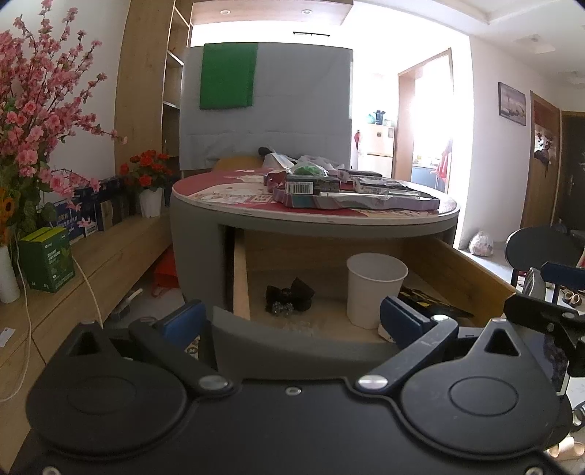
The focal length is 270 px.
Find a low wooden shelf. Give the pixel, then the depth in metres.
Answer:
(109, 255), 1.005 metres

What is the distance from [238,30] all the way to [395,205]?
10.697ft

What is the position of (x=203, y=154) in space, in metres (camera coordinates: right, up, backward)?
(-0.630, 0.599, -1.811)

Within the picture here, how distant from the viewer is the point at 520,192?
2.322 m

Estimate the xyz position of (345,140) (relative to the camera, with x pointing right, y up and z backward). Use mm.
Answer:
(374, 688, -1824)

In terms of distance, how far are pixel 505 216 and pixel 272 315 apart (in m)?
3.267

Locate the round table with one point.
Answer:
(219, 215)

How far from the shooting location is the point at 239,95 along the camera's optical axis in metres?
1.670

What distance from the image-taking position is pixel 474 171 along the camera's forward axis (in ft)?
7.408

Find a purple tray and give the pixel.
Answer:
(358, 201)

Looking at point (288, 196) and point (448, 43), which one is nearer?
point (288, 196)

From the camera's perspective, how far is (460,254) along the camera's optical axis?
30.4 cm

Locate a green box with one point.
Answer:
(47, 259)

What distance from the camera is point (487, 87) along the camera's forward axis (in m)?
1.949

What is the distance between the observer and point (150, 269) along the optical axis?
5.242 feet

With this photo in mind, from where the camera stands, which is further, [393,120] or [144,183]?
[393,120]

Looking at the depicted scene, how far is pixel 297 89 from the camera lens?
169.7cm

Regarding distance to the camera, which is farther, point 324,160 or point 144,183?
point 324,160

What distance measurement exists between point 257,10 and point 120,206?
2047mm

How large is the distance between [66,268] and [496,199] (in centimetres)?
347.8

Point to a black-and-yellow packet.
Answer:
(435, 305)

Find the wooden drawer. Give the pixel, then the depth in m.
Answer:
[464,277], 0.293 m

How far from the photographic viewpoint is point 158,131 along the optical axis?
1.523 m
